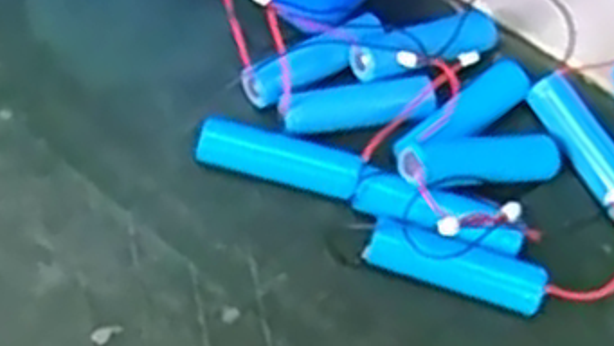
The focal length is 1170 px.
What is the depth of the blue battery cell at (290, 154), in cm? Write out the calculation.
Edge pixels: (197, 137), (359, 180)
Real size ≈ 5.2 cm
Apparent size = √((359 - 197)² + (180 - 137)²) = 168 px
Distance from the camera = focal length · real size / apparent size = 1170 · 5.2 / 168 = 36.2 cm
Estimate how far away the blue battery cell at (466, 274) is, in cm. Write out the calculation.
Edge pixels: (369, 238), (546, 295)
Real size ≈ 5.4 cm
Apparent size = √((546 - 369)² + (295 - 238)²) = 186 px
Distance from the camera = focal length · real size / apparent size = 1170 · 5.4 / 186 = 34.0 cm
